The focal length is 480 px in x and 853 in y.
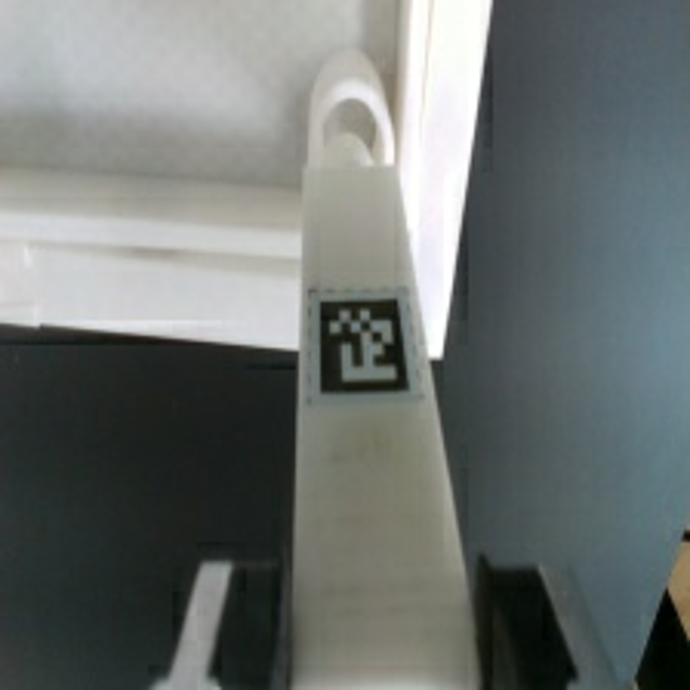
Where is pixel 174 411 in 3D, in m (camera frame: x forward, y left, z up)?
(0.254, 0.092, -0.021)

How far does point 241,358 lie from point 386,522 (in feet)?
0.581

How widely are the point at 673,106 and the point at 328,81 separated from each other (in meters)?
0.156

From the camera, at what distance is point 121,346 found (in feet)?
0.792

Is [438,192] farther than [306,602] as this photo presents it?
Yes

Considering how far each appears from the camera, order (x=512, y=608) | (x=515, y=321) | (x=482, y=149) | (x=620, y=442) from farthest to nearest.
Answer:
(x=620, y=442), (x=515, y=321), (x=482, y=149), (x=512, y=608)

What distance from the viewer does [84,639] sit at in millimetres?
303

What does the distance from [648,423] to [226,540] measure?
0.242 m

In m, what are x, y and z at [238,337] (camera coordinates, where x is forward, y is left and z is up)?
(0.209, 0.048, 0.001)

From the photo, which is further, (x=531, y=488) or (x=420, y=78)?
(x=531, y=488)

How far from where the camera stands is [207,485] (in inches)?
10.63

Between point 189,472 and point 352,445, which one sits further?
point 189,472

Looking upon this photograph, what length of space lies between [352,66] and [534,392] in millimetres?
143

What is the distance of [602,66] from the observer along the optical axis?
21.1cm

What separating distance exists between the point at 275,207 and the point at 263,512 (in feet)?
0.370

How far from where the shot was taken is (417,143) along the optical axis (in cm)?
18.8

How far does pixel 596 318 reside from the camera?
0.250 meters

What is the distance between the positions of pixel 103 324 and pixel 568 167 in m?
0.209

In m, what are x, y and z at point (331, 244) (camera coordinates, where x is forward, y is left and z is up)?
(0.114, 0.004, 0.013)

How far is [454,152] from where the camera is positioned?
7.48 inches

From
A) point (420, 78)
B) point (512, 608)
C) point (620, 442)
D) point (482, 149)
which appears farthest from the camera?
point (620, 442)

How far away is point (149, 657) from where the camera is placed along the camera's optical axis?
0.310 metres

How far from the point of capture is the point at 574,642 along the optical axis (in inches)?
2.71
